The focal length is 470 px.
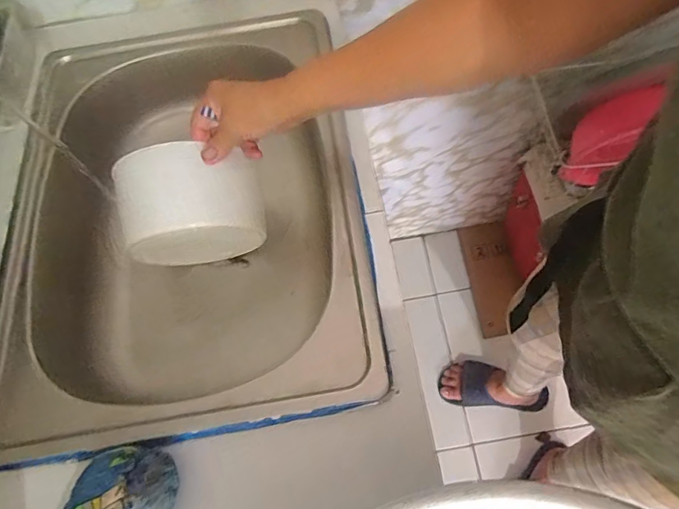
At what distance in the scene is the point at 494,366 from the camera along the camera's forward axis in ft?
3.861

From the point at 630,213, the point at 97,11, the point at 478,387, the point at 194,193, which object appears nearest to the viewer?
the point at 630,213

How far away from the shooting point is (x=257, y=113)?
1.524 ft

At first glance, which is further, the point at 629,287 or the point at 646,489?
the point at 646,489

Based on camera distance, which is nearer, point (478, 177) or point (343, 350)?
point (343, 350)

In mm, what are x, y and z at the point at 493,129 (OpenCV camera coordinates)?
(341, -275, 1012)

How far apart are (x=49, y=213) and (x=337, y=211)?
348 mm

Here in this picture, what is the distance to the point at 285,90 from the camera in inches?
17.95

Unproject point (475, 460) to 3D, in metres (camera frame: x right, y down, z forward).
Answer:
(0.326, 0.491, 1.106)

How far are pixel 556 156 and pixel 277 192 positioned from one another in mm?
490

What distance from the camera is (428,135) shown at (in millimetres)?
1008

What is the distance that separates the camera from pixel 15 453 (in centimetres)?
41.8

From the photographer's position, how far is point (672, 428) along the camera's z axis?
0.355m

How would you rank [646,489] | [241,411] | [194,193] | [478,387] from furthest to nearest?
[478,387] > [646,489] > [194,193] > [241,411]

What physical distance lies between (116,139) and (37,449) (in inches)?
16.42

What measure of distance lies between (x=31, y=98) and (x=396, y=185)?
752mm

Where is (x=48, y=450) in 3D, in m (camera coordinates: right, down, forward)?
(-0.251, 0.169, 0.419)

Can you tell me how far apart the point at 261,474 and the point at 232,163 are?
12.33 inches

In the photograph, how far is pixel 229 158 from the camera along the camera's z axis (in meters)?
0.517

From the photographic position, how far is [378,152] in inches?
40.05

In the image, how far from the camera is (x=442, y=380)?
3.902ft

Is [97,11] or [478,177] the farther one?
[478,177]

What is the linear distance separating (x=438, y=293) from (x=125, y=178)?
0.968 metres
